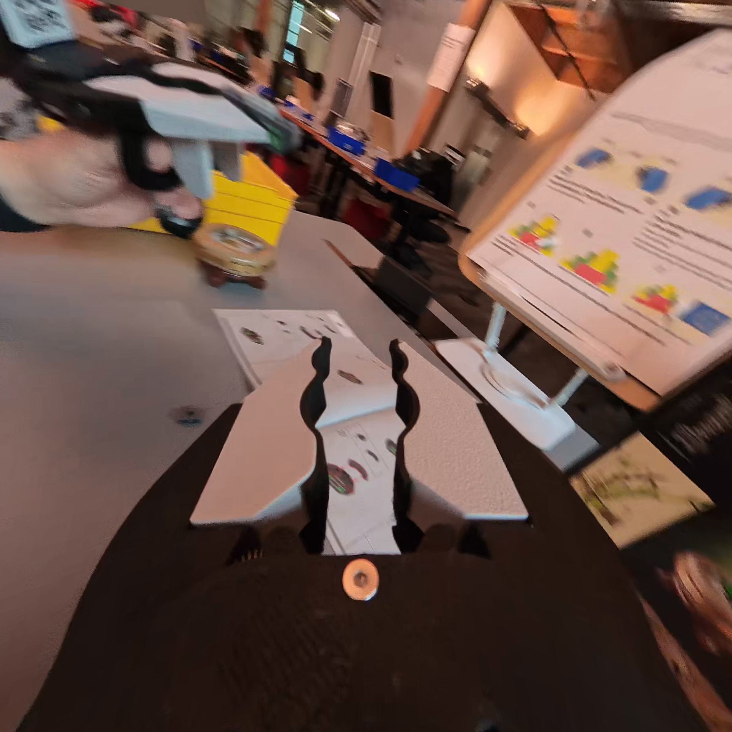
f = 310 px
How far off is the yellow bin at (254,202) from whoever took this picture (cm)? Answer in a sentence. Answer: The camera is 47.0 centimeters from the yellow bin at (254,202).
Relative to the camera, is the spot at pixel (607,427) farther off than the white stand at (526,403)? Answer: yep
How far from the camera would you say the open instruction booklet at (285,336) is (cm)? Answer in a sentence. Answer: The camera is 37.6 centimeters from the open instruction booklet at (285,336).
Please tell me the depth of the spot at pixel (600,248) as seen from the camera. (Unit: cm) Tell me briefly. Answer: Roughly 36.3 centimeters.
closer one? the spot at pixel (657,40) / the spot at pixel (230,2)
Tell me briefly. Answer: The spot at pixel (657,40).
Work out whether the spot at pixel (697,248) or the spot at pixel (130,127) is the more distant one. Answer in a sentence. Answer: I think the spot at pixel (697,248).
